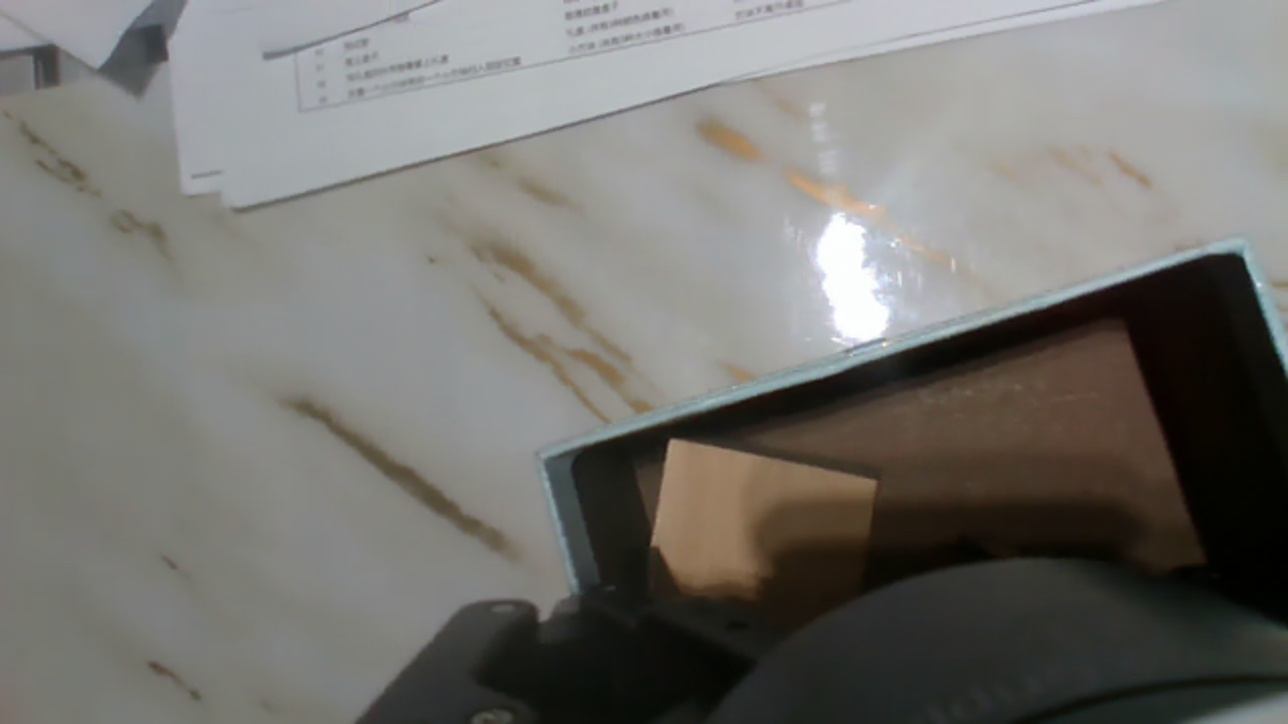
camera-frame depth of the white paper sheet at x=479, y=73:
27.8 cm
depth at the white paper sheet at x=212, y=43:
29.7 cm
